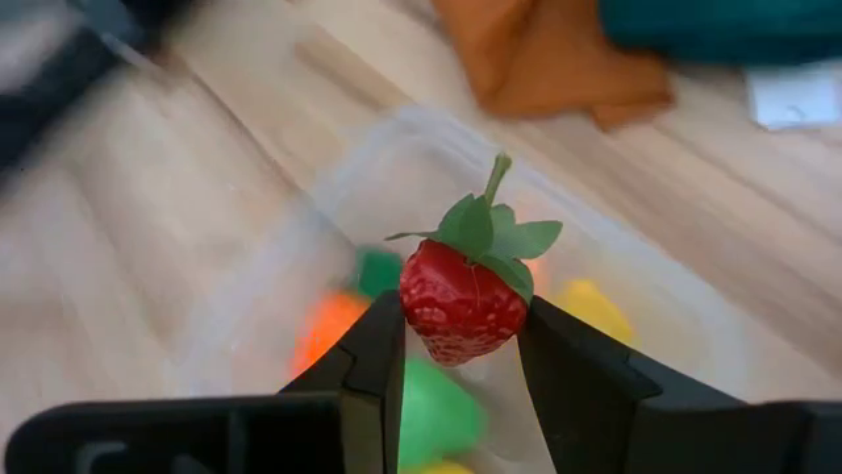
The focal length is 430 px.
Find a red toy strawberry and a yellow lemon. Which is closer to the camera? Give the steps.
Red toy strawberry: at (466, 278), depth ≈ 9.4 cm
Yellow lemon: at (580, 300), depth ≈ 18.5 cm
Depths: 9.4 < 18.5
Closer to the camera: red toy strawberry
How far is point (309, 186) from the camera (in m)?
0.282
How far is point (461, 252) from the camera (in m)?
0.097
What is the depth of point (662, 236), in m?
0.213
